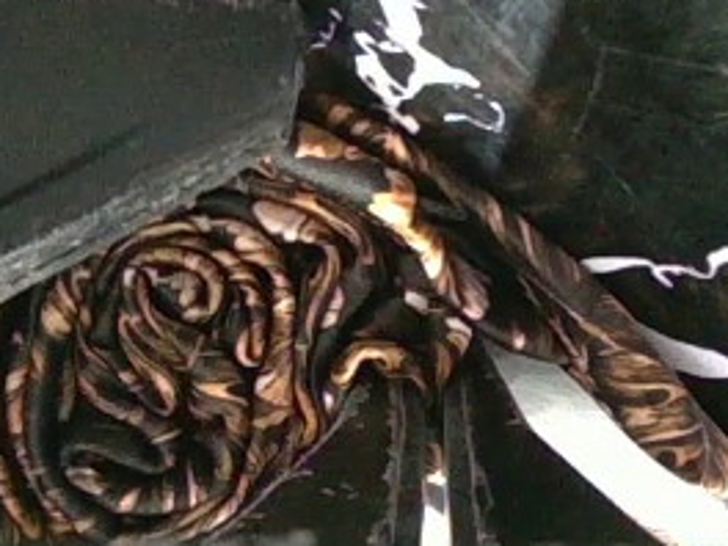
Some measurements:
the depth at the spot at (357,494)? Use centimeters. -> 9.2
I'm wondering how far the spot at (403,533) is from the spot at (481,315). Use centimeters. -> 3.5
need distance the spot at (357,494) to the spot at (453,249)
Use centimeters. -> 3.3
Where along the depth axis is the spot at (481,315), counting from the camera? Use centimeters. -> 11.5
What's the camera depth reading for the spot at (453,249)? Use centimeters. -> 11.4
